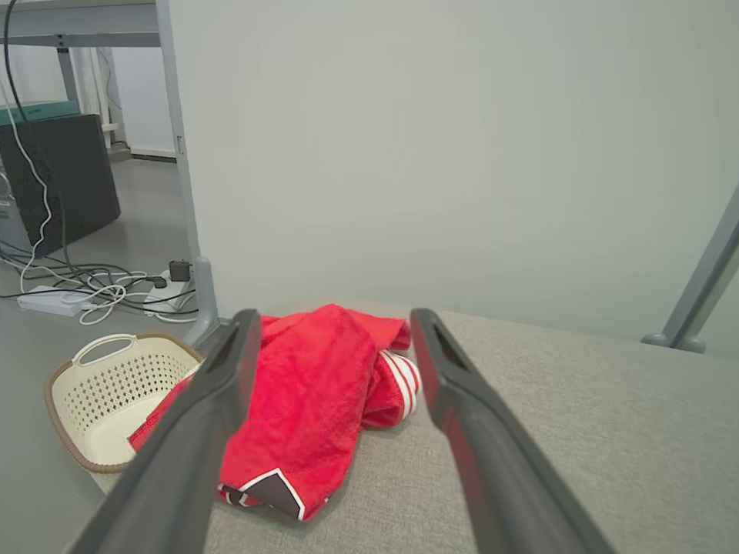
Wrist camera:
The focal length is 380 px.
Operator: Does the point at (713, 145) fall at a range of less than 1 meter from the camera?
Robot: yes
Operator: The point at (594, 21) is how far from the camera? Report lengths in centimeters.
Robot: 55.7 centimeters
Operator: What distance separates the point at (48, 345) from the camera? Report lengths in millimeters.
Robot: 917 millimeters
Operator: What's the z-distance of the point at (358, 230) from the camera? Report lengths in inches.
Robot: 30.0 inches
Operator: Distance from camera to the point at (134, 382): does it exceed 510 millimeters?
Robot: yes
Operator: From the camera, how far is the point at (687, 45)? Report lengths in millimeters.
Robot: 548 millimeters
